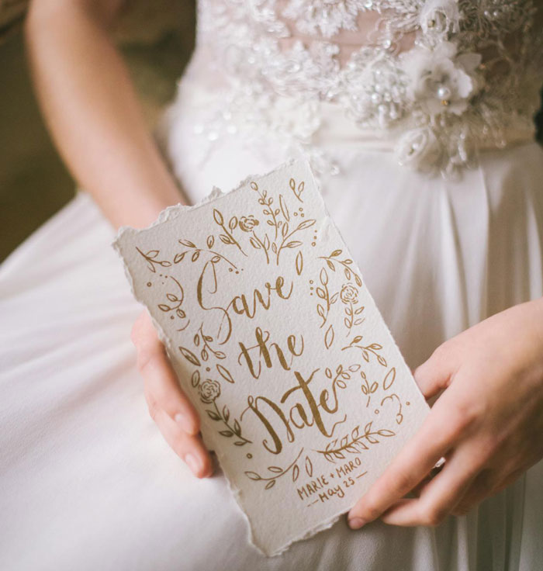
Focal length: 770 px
Which of these is closer to the viewer: the surface at (19, 306) or the handmade paper card located at (276, 348)?
The handmade paper card located at (276, 348)
For this image, determine the depth of the surface at (370, 126).
Approximately 19.6 inches
Please report the distance between the lens and the surface at (486, 468).
Approximately 15.7 inches
depth of the surface at (257, 398)
Approximately 15.2 inches
